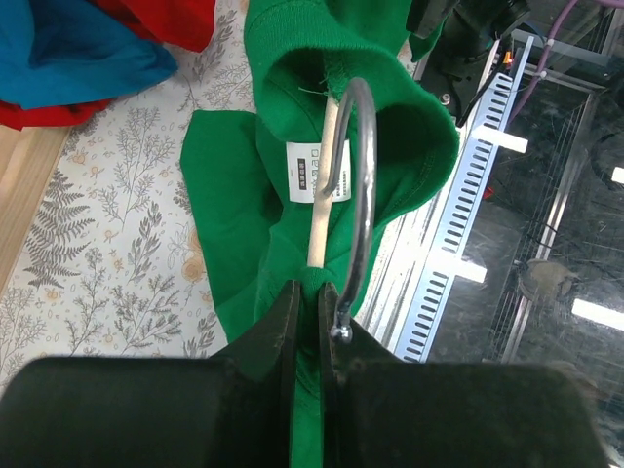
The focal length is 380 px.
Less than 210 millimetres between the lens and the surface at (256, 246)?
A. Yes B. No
B.
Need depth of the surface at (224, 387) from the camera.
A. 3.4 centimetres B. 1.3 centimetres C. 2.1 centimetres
A.
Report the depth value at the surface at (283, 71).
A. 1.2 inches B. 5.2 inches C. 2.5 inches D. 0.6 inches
B.
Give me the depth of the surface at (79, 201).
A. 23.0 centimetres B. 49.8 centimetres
B.
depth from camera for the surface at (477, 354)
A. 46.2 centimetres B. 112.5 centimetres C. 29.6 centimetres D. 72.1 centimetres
A.
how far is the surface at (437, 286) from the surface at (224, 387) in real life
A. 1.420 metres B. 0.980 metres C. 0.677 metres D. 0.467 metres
D.
